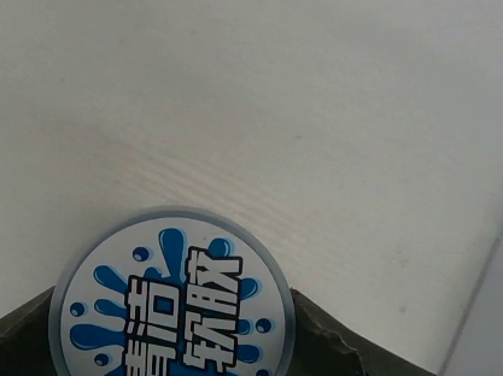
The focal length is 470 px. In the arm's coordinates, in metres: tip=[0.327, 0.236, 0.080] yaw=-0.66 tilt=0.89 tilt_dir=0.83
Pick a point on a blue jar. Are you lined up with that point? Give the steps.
Blue jar: pixel (173, 319)
Spot straight below the gripper: (175, 300)
Gap right in the image ≈ -0.002 m
Gap up in the image ≈ -0.002 m
Image right, in the arm's axes = (cos(yaw), sin(yaw)) = (cos(-0.66), sin(-0.66)) = (0.790, -0.613)
Image up, in the arm's axes = (-sin(yaw), cos(yaw)) = (0.613, 0.790)
Move = gap right × image right + gap up × image up = -0.002 × (0.790, -0.613) + (-0.002) × (0.613, 0.790) = (-0.003, 0.000) m
Goal = tip + move = (0.327, 0.236) + (-0.003, 0.000) = (0.324, 0.236) m
Length of the move = √((-0.003)² + 0.000²) = 0.003 m
Lined up (within 0.02 m)? 0.003 < 0.02, so yes
